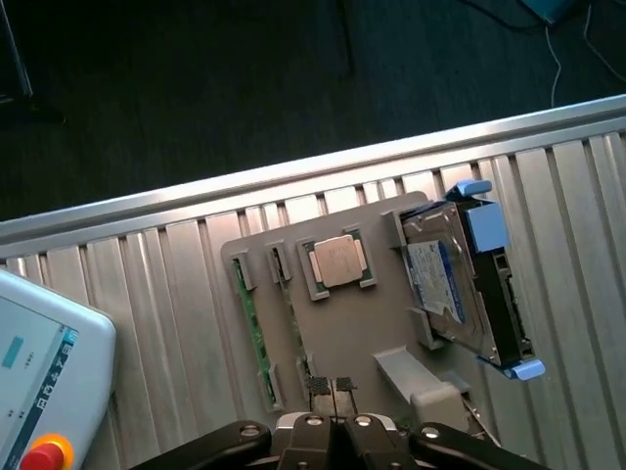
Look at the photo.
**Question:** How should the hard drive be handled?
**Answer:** Hold it by its sides or the blue caddy parts, and avoid dropping or knocking it.

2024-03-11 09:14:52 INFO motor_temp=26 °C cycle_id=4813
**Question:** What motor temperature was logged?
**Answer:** 26 °C

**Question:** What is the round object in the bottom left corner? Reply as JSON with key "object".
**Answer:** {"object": "red push button"}

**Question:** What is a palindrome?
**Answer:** A palindrome is a word or phrase that reads the same forwards and backwards, such as "level".

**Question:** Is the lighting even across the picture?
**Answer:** No, the metal table is well lit while the floor behind it is very dark.

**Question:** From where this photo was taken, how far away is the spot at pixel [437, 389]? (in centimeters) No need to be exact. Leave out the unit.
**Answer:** 24

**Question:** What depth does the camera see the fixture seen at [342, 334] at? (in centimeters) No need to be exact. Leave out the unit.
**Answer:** 37

